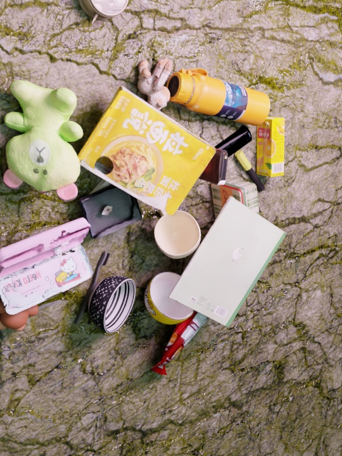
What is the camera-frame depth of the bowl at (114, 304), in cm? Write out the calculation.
Edge pixels: (112, 275), (112, 333)
True size across the line of sight: about 12.0 cm
Apparent size = 333 - 275 = 58 px
Focal length: about 580 px
Depth = focal length * true size / apparent size = 580 * 12.0 / 58 = 120.0 cm
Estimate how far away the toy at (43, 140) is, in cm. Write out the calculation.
Edge pixels: (64, 88), (64, 201)
True size across the line of sight: about 20.4 cm
Apparent size = 201 - 88 = 113 px
Depth = focal length * true size / apparent size = 580 * 20.4 / 113 = 104.7 cm
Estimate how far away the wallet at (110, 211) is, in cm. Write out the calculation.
Edge pixels: (87, 220), (135, 198)
True size across the line of sight: about 10.7 cm
Apparent size = sqrt((135 - 87)^2 + (220 - 198)^2) = 53 px
Depth = focal length * true size / apparent size = 580 * 10.7 / 53 = 117.1 cm
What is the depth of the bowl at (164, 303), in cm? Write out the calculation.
Edge pixels: (158, 273), (177, 324)
True size across the line of sight: about 11.9 cm
Apparent size = sqrt((177 - 158)^2 + (324 - 273)^2) = 54 px
Depth = focal length * true size / apparent size = 580 * 11.9 / 54 = 127.8 cm
